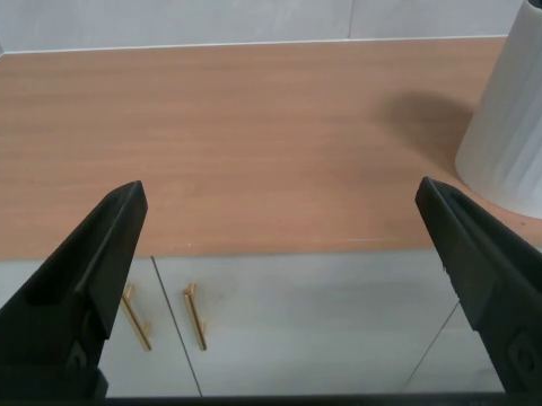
The distance from the camera to point <157, 147> comes out to 54.0 cm.
The estimated depth of point <159, 74> from the camera is 73.4 cm.
Between point <243, 27> and point <177, 380>, the distance is 77.5 cm.
Looking at point <177, 380> and point <365, 191>, the one further back is point <177, 380>.
The estimated depth of point <50, 33> from the camera is 81.4 cm.
